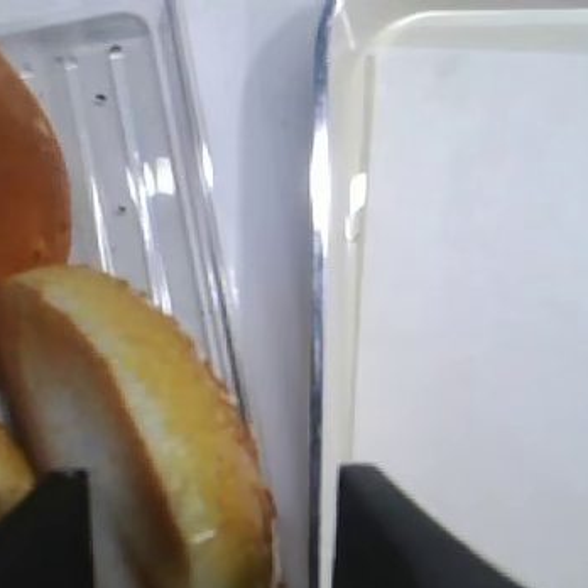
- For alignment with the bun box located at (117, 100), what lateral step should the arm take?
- 2.1cm to the left, approximately.
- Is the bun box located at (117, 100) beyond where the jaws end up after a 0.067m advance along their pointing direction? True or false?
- True.
